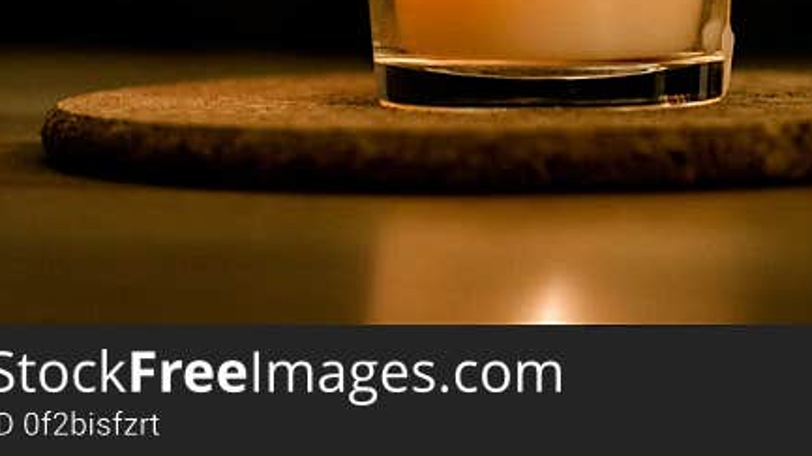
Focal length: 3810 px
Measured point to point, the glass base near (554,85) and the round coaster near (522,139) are 5 cm apart.
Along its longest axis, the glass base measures 7 cm.
